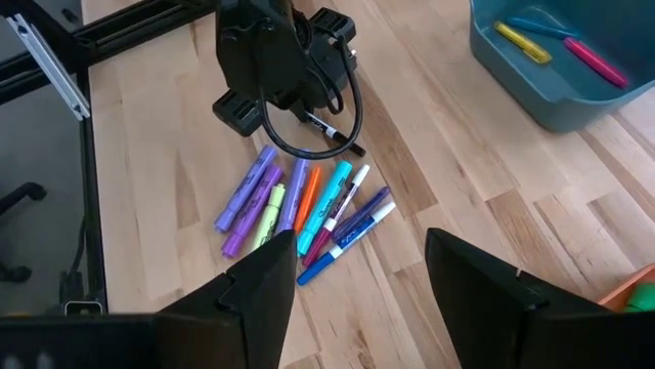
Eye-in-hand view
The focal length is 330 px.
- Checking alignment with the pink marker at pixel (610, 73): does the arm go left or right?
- right
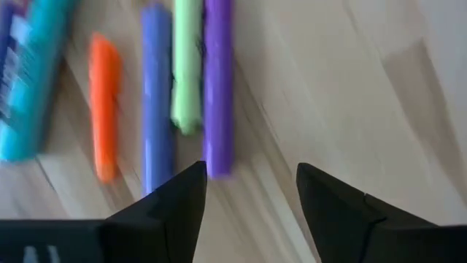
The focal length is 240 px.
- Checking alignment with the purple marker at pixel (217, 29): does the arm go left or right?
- left
